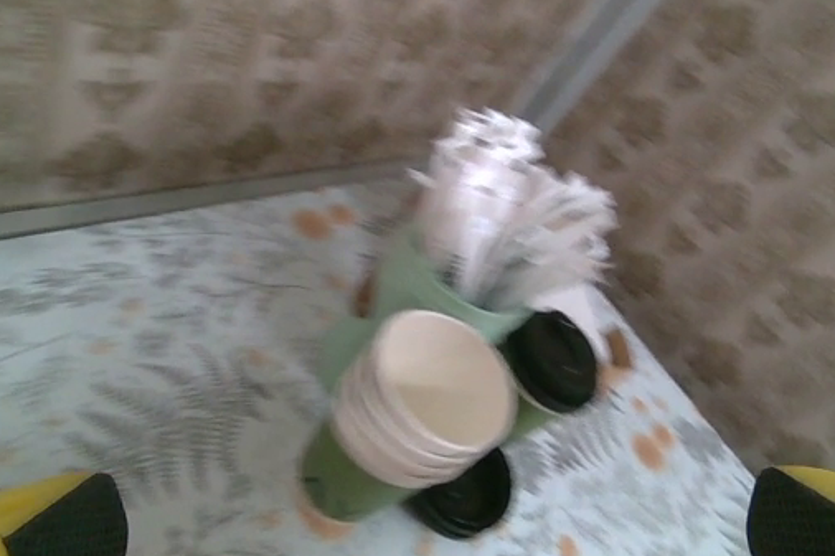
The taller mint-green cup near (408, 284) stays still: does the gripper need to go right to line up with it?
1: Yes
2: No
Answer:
2
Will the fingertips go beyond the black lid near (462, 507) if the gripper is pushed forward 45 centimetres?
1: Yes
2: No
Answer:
1
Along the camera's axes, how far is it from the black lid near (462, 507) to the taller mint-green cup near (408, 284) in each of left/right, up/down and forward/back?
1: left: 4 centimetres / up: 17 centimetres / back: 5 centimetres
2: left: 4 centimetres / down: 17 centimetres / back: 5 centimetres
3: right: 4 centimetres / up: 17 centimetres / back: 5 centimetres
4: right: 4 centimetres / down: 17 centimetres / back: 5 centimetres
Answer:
1
